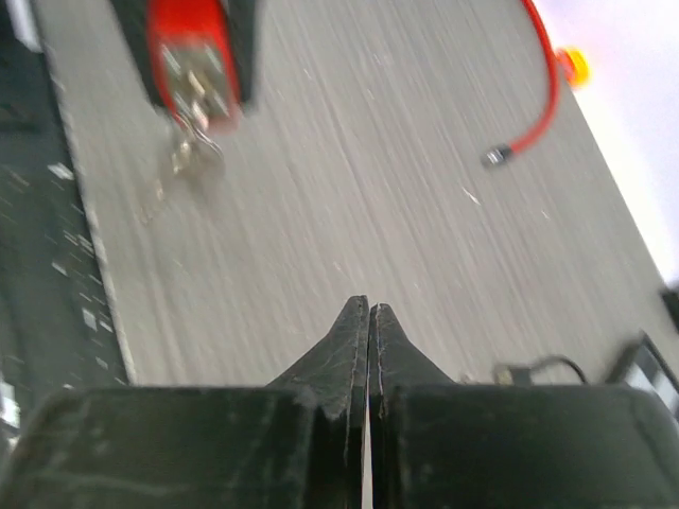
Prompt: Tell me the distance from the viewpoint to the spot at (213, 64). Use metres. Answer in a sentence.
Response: The distance between the lens and the spot at (213, 64) is 0.124 m.

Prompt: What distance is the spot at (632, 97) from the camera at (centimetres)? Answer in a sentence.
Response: From the viewpoint of this photo, the spot at (632, 97) is 66.9 cm away.

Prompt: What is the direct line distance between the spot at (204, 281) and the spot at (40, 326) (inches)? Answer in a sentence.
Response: The distance separating the spot at (204, 281) and the spot at (40, 326) is roughly 4.0 in.

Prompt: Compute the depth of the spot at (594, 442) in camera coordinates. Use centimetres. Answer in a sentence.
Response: The spot at (594, 442) has a depth from the camera of 3.1 cm.

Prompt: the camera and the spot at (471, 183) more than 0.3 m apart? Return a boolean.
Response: True

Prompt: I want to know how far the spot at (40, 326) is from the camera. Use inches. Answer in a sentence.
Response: The estimated depth of the spot at (40, 326) from the camera is 11.7 in.

